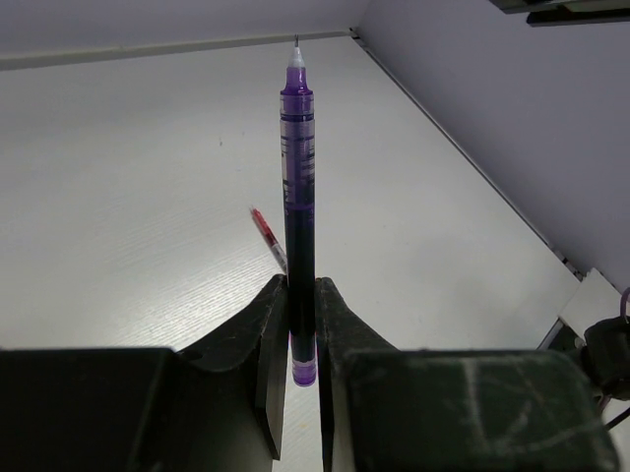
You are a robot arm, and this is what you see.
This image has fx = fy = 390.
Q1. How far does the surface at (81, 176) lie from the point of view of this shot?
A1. Its depth is about 44.1 centimetres.

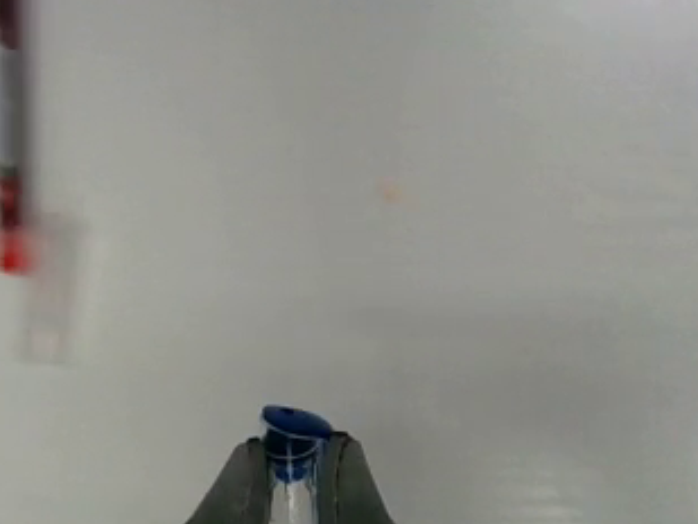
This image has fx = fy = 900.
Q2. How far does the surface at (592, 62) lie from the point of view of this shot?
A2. Its depth is about 20.6 centimetres.

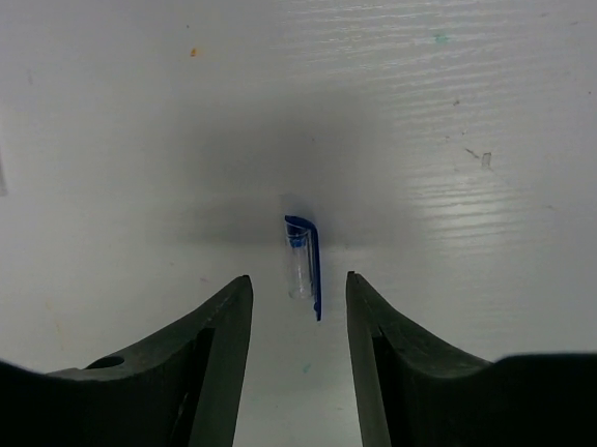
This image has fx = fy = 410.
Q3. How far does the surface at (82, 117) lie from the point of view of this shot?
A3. Its depth is about 15.4 centimetres.

